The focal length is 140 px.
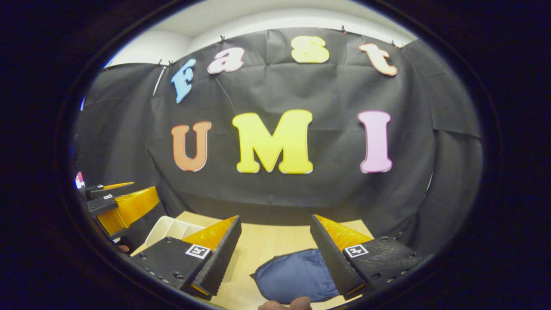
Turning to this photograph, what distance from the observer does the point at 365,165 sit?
1.820 feet

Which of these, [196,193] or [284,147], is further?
[196,193]

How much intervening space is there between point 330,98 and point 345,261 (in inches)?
25.63

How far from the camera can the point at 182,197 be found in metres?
0.808

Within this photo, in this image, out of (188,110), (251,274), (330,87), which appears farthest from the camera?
(188,110)

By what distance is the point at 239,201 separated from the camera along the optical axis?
2.378ft

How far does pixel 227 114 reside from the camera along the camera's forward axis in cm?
63.4

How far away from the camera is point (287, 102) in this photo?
0.564 metres

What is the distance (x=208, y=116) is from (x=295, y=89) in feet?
1.542

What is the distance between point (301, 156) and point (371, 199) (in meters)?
0.466

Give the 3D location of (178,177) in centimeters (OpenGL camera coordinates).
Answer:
(-61.1, -6.7, -76.6)

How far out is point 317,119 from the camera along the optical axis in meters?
0.556

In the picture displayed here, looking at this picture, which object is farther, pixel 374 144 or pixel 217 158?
pixel 217 158

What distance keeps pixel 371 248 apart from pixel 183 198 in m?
1.028

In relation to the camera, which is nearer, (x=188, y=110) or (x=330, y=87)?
(x=330, y=87)

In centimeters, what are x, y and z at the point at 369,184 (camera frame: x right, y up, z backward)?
(47.0, -8.9, -57.9)

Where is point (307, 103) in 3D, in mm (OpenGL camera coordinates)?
(149, 323, -547)

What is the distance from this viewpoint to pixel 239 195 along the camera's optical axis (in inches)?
28.28

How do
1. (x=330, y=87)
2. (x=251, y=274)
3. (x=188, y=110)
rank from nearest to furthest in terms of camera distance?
1. (x=251, y=274)
2. (x=330, y=87)
3. (x=188, y=110)

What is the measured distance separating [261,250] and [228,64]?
3.672 ft

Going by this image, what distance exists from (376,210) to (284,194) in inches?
21.51

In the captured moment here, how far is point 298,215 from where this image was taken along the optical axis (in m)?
0.695

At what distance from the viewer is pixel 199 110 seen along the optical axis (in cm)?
65.4
